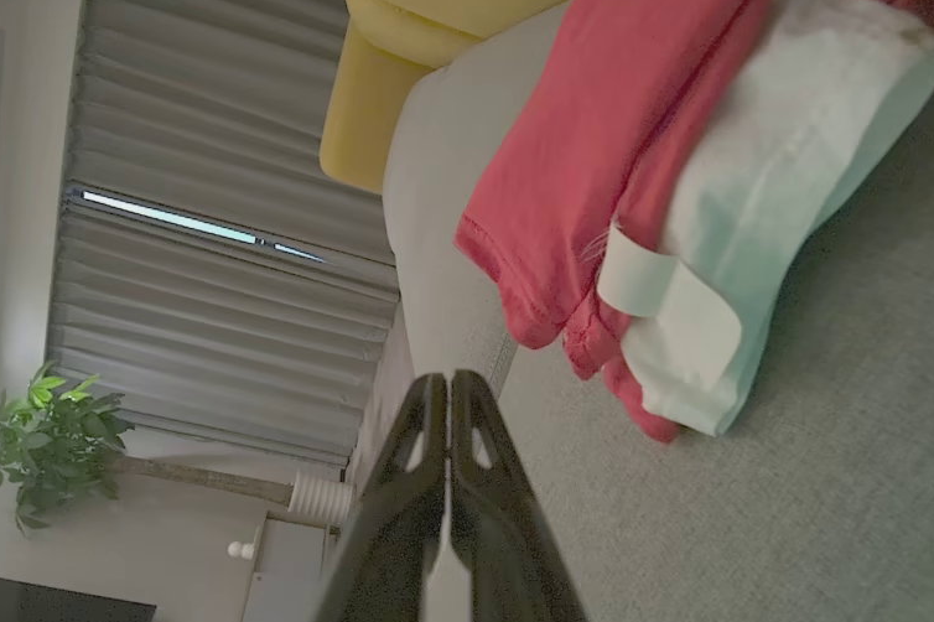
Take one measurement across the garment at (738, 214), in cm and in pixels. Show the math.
Real size ≈ 11.7 cm
Endpoints: (639, 379), (869, 0)
Size in pixels = √((869 - 639)² + (379 - 0)²) = 443 px
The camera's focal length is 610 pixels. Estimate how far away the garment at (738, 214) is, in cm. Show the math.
Depth = focal length × real size / size in pixels = 610 × 11.7 / 443 = 16.1 cm
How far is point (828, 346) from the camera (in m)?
0.17
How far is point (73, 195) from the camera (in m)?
3.45
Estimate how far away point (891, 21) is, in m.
0.13
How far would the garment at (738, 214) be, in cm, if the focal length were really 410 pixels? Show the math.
Depth = focal length × real size / size in pixels = 410 × 11.7 / 443 = 10.8 cm
